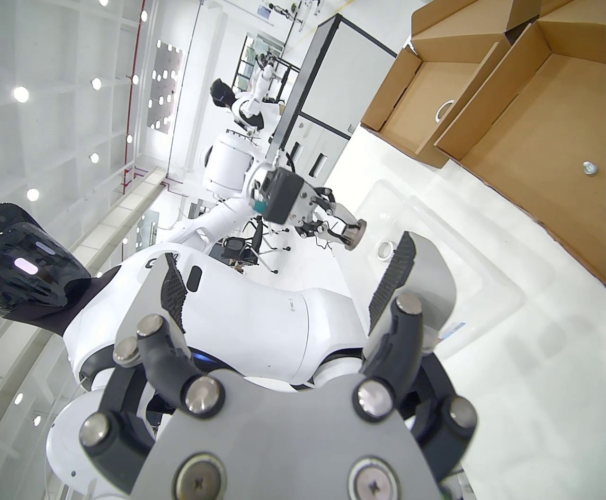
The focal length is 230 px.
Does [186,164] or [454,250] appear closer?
[454,250]

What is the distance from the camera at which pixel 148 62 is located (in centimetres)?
472.6

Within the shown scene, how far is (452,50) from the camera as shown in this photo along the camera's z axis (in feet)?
1.441

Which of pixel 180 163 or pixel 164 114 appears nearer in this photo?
pixel 164 114

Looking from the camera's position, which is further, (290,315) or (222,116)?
(222,116)

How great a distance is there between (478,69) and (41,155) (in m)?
5.554

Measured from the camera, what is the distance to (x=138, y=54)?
4.622m

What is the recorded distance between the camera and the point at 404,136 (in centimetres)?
56.3

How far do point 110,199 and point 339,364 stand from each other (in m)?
6.780

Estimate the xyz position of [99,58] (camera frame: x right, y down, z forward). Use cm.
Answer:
(-353.2, -344.8, 392.6)

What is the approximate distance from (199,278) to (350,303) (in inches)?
14.66

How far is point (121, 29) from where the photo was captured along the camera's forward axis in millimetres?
4114

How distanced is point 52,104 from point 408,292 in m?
5.607

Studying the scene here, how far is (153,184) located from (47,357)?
13.583 feet

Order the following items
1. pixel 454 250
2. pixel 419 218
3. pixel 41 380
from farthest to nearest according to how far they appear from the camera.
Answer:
pixel 41 380, pixel 419 218, pixel 454 250

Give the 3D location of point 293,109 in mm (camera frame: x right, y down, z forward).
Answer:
(12, -591, 988)

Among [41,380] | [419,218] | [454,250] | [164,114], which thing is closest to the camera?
[454,250]

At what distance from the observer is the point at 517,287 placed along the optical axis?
273 mm

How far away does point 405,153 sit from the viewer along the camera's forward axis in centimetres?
45.7

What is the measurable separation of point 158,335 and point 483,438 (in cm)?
40.2

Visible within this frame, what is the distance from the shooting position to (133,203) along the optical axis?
215.50 inches

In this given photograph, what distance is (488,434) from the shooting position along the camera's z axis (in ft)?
0.825

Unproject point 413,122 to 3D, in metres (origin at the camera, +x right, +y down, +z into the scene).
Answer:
(0.307, -0.300, 0.543)
